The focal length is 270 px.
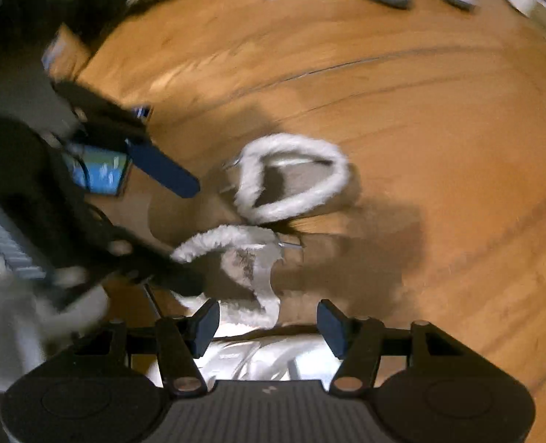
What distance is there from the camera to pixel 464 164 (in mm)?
356

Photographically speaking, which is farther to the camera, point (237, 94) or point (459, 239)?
point (237, 94)

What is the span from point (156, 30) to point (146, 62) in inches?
4.66

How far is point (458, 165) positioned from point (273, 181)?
0.30 meters

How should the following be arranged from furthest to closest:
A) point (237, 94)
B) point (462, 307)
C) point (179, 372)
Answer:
point (237, 94), point (462, 307), point (179, 372)

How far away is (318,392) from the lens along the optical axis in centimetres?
5.2

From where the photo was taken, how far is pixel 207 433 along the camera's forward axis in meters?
0.04

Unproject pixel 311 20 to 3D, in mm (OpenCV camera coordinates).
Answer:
(79, -414, 442)

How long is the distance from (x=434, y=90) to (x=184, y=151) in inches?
17.62

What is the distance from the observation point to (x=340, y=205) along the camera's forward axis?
0.36 metres

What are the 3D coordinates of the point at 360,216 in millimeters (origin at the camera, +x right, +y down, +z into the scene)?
(118, -8, 358)

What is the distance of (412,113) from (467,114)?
12.2 centimetres

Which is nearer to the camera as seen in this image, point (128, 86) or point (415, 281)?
point (415, 281)

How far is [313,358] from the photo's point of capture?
31.4 centimetres

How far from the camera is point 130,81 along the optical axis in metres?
0.46

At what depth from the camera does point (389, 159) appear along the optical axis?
37.0 centimetres

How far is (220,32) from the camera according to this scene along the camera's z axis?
45.9 centimetres

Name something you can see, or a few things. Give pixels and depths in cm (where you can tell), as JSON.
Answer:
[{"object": "phone screen", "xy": [97, 169]}, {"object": "white sneaker", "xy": [262, 360], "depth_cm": 32.0}]
